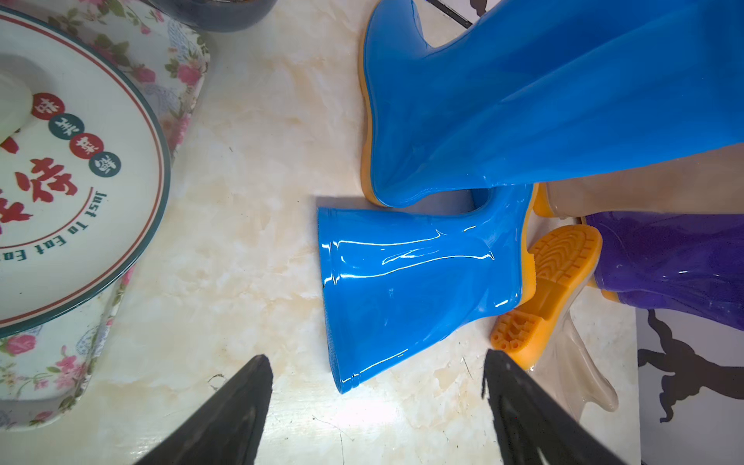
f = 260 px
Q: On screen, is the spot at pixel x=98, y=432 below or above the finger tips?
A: Below
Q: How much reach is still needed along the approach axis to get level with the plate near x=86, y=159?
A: 12.9 cm
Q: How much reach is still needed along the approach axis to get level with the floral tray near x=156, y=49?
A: 19.7 cm
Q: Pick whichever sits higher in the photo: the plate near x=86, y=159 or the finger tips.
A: The plate near x=86, y=159
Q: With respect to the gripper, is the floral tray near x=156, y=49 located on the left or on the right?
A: Left
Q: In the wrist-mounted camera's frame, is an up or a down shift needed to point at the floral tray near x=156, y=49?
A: Up
